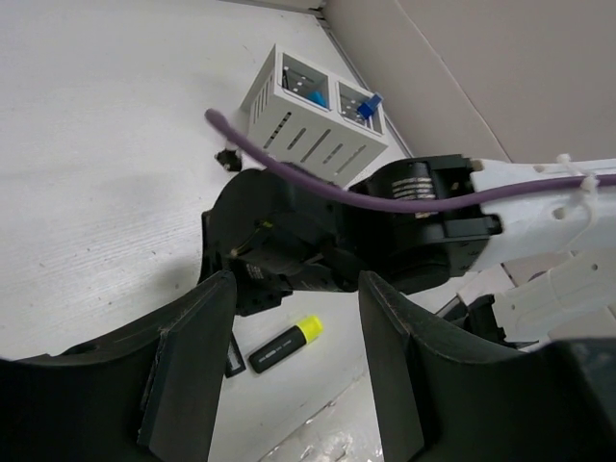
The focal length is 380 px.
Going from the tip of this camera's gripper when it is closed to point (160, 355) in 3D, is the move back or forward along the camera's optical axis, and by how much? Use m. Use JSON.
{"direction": "back", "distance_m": 0.073}

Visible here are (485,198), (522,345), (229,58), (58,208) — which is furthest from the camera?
(229,58)

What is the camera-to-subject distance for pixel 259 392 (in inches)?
16.67

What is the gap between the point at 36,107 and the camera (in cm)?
43.1

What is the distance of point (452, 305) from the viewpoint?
66.9cm

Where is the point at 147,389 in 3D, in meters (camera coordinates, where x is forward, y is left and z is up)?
(0.071, 0.031, -0.029)

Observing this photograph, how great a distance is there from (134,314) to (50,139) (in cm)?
22.4

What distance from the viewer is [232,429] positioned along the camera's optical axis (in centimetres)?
39.2

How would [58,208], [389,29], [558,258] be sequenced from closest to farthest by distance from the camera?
[58,208] → [558,258] → [389,29]

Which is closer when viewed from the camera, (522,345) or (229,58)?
(522,345)

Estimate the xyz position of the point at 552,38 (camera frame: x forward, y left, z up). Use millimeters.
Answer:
(634, -412, 338)

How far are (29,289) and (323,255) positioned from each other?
299 mm

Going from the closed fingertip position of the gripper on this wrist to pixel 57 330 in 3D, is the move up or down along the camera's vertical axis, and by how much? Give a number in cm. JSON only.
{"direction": "down", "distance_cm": 7.2}

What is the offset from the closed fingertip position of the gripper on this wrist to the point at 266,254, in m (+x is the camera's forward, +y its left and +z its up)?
(0.084, 0.022, 0.005)

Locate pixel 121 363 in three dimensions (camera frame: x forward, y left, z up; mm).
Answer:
(62, 31, -21)

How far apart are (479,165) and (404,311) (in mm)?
186

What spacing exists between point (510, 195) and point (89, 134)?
45.9 cm

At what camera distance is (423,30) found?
0.779 metres

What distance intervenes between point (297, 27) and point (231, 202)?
71.3cm

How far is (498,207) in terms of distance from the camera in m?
0.230

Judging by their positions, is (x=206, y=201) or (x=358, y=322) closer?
(x=206, y=201)

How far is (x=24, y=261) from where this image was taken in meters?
0.359

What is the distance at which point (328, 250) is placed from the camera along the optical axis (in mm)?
237

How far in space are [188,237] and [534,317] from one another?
1.392ft

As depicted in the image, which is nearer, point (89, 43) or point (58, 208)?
point (58, 208)

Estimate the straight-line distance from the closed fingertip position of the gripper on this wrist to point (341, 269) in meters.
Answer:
0.103

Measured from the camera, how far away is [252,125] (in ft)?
1.772
